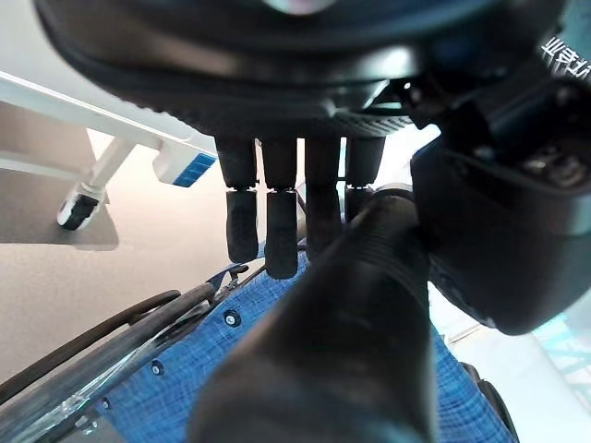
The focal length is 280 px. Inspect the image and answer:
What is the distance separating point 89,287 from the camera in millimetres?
616

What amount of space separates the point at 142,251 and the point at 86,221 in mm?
142

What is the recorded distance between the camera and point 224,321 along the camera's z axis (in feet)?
0.855

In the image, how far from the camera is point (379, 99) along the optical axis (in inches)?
2.67

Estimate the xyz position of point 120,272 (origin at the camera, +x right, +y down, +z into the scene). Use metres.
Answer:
(-0.446, 0.099, 0.674)

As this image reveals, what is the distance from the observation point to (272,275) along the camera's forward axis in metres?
0.136

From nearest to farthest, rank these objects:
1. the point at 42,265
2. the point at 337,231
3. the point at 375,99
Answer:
the point at 375,99, the point at 337,231, the point at 42,265

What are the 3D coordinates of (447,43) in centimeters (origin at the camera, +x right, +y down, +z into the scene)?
(2.3, -3.1, 4.7)

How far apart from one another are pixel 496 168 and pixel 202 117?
0.206ft

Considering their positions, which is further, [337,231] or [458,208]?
[337,231]

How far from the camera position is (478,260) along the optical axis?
62mm

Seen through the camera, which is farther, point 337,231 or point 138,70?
point 337,231

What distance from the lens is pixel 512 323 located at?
0.202 ft

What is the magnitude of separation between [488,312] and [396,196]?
0.193 ft

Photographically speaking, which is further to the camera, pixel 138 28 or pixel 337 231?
pixel 337 231

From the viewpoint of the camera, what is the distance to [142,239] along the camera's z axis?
0.755 m

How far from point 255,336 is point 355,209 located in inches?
3.72

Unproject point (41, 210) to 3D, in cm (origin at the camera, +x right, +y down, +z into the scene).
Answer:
(-56.8, -4.3, 60.3)

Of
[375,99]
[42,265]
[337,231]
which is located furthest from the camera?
[42,265]

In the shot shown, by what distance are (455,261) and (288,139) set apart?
0.245ft

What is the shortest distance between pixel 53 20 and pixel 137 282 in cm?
77.0

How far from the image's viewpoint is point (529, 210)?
4.9 centimetres

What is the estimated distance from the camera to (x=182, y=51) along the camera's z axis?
4.7 centimetres
